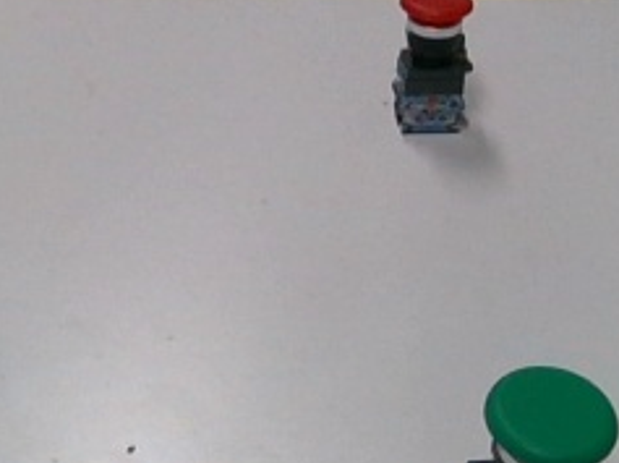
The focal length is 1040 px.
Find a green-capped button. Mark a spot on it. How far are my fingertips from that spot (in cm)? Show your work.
Where the fingertips would meet: pixel (361, 330), depth ≈ 10.0 cm
Green-capped button: pixel (552, 417), depth ≈ 29.1 cm
Ahead = object depth − fingertip depth = 29.1 − 10.0 = 19.1 cm
Right of the fingertips ≈ 6.9 cm
Down from the fingertips ≈ 6.7 cm
Straight-line distance = √(ahead² + right² + down²) = √(19.1² + 6.9² + 6.7²) = 21.4 cm
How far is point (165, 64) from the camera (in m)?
0.622
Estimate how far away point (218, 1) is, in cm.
69.4
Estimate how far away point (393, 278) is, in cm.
45.7
